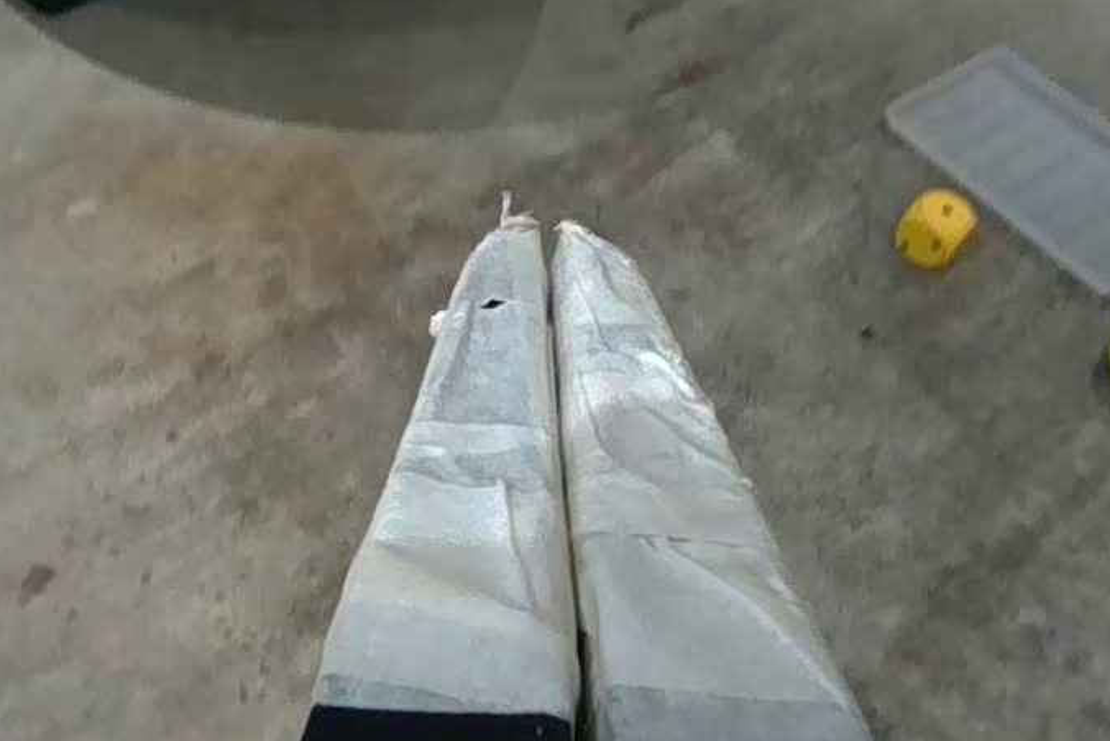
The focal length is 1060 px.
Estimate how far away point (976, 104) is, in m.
1.062
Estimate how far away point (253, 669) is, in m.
0.721
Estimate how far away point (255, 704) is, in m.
0.706
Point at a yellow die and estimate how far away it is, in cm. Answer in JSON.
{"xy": [935, 227], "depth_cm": 90.7}
